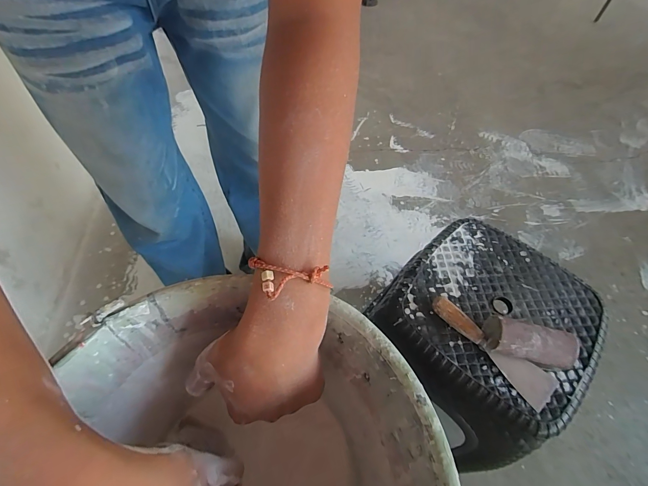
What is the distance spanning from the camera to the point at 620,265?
3.304 ft

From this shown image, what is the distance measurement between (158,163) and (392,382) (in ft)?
1.579

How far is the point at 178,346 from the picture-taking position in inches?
11.14

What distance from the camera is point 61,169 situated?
985 millimetres

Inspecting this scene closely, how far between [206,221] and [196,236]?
0.151ft

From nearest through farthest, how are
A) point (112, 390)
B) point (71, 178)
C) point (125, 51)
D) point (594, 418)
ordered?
point (112, 390)
point (125, 51)
point (594, 418)
point (71, 178)

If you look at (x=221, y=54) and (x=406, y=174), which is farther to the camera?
(x=406, y=174)

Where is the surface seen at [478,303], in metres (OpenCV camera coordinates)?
(0.226, 0.089, 0.465)

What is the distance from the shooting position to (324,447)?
0.359m

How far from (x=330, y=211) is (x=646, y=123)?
2069mm

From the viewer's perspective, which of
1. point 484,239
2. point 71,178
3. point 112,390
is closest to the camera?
point 112,390

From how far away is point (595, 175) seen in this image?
4.078 ft

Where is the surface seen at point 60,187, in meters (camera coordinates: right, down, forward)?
(-0.808, -0.171, 0.981)

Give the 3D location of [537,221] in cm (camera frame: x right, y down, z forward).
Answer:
(74.7, -7.6, 112.0)

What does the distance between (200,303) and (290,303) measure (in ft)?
0.305

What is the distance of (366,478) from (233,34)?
1.764 feet

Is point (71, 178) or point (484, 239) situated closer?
point (484, 239)

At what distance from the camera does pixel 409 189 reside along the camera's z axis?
3.852 feet

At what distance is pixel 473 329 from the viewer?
425 millimetres

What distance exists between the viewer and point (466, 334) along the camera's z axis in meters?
0.425

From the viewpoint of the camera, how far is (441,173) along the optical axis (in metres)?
1.228

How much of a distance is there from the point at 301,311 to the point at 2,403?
15.8 centimetres

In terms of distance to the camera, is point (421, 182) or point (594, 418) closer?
point (594, 418)
